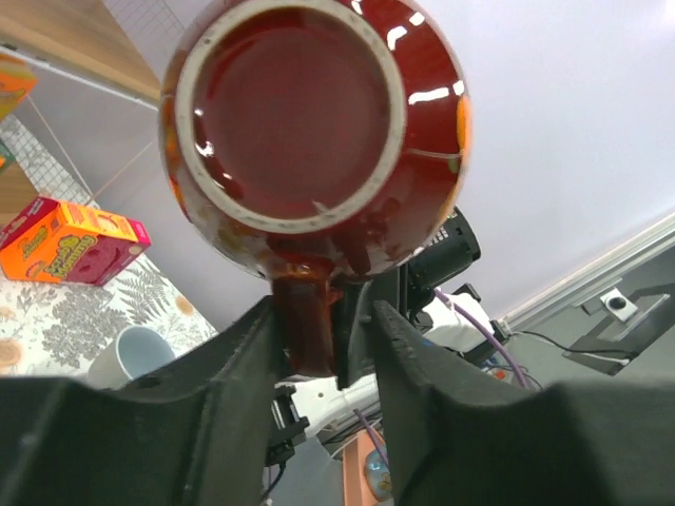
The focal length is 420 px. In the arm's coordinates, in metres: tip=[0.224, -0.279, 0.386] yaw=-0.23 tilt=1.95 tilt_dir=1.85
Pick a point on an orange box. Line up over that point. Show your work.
Orange box: at (59, 241)
Spot straight below the gripper: below the picture
Error right in the picture: about -0.158 m
Error up in the picture: about 0.318 m
Picture right, in the arm's axes = (cos(yaw), sin(yaw)) = (cos(-0.23), sin(-0.23)) = (0.974, -0.228)
Picture up, in the arm's axes = (-sin(yaw), cos(yaw)) = (0.228, 0.974)
Move = error right * picture right + error up * picture up = -0.158 * (0.974, -0.228) + 0.318 * (0.228, 0.974) = (-0.081, 0.346) m
Target = tip + move = (0.224, -0.279) + (-0.081, 0.346) = (0.143, 0.067) m
Distance to move = sqrt((-0.081)^2 + 0.346^2) = 0.355 m
Lined up to begin with (within 0.02 m)? 0.355 >= 0.02, so no
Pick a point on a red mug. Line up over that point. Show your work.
Red mug: at (317, 121)
Spot straight below the gripper: below the picture
Error right in the picture: about -0.048 m
Error up in the picture: about -0.040 m, after correcting for the viewing angle (in raw pixels, the point is above the landing spot)
Picture right, in the arm's axes = (cos(yaw), sin(yaw)) = (cos(-0.23), sin(-0.23)) = (0.974, -0.228)
Picture up, in the arm's axes = (-sin(yaw), cos(yaw)) = (0.228, 0.974)
Move = error right * picture right + error up * picture up = -0.048 * (0.974, -0.228) + (-0.040) * (0.228, 0.974) = (-0.056, -0.028) m
Target = tip + move = (0.224, -0.279) + (-0.056, -0.028) = (0.168, -0.307) m
Distance to move = sqrt((-0.056)^2 + (-0.028)^2) = 0.063 m
Lined up to begin with (within 0.02 m)? 0.063 >= 0.02, so no
